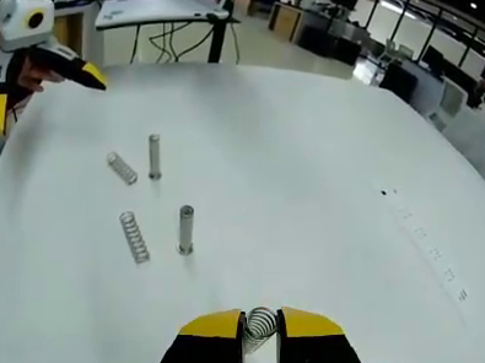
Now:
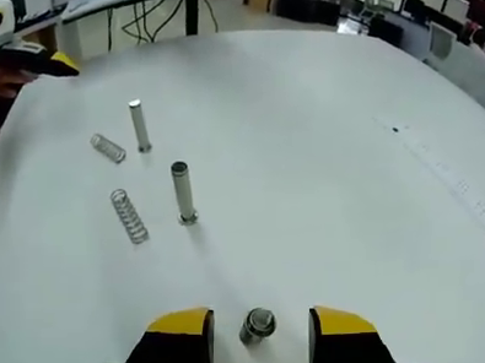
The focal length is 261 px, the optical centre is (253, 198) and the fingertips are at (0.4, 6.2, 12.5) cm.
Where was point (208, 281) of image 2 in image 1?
[197, 306]
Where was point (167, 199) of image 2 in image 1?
[169, 227]
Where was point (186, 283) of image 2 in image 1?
[176, 304]
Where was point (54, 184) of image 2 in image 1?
[67, 190]
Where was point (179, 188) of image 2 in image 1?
[183, 226]
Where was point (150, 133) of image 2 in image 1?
[162, 161]
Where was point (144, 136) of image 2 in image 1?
[156, 165]
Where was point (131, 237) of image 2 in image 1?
[134, 256]
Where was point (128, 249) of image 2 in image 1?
[129, 267]
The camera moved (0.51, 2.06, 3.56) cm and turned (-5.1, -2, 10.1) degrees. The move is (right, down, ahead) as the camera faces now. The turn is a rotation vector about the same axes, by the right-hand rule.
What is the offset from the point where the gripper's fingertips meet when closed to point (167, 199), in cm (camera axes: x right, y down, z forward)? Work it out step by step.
Same point in image 1: (169, 227)
Lens distortion: too large to triangulate
Depth by eye ~ 22.3 cm
Right of the camera ~ -7.6 cm
Down from the camera ~ 0.0 cm
From the fingertips = (right, down, depth) - fingertips = (-7.6, 0.0, 22.3) - (0.4, 6.2, 12.5) = (-8.0, -6.2, 9.8) cm
Between the fingers? no
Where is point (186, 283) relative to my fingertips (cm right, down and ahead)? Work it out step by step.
Same point in image 1: (176, 304)
Lens distortion: too large to triangulate
Depth by eye ~ 17.6 cm
Right of the camera ~ -4.8 cm
Down from the camera ~ 6.1 cm
From the fingertips = (right, down, depth) - fingertips = (-4.8, 6.1, 17.6) - (0.4, 6.2, 12.5) = (-5.2, -0.1, 5.1) cm
Between the fingers? no
